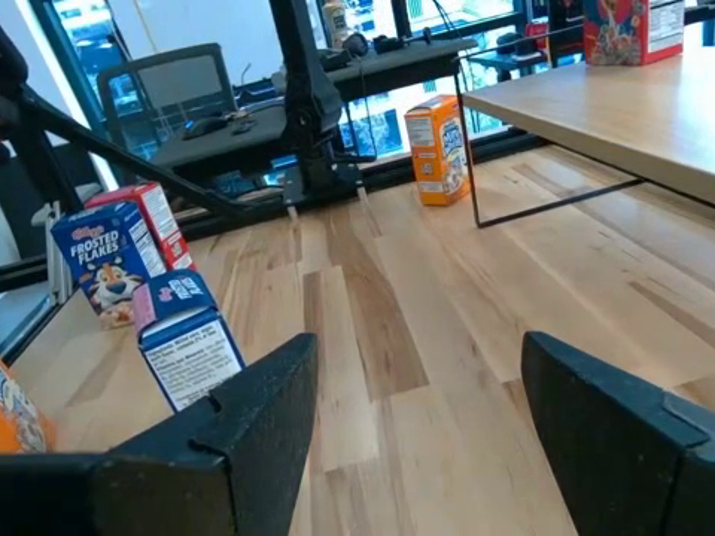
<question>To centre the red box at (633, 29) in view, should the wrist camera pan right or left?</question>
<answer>right</answer>
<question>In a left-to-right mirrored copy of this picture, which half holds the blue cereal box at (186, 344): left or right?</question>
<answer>right</answer>
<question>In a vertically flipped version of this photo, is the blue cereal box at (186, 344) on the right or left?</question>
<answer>left</answer>
